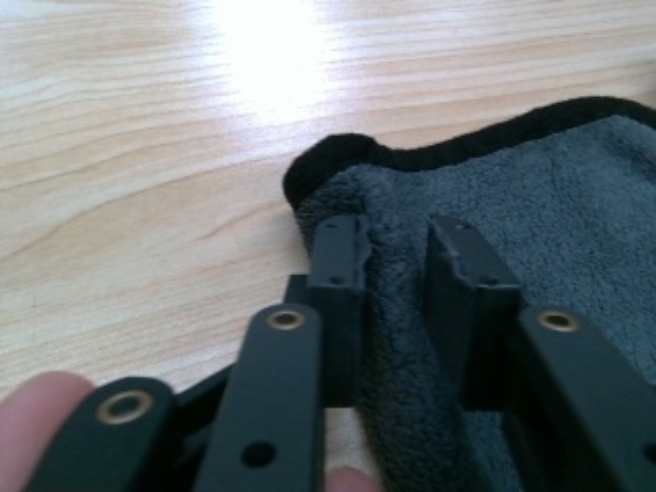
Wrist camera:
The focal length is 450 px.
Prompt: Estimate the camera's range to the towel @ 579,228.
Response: 11.1 cm.

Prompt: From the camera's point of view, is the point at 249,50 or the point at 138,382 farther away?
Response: The point at 249,50.

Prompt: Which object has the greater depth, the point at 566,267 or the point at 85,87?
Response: The point at 85,87.

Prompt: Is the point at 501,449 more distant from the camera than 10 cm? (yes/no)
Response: No.

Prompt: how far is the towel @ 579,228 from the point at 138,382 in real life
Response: 10.5 cm.

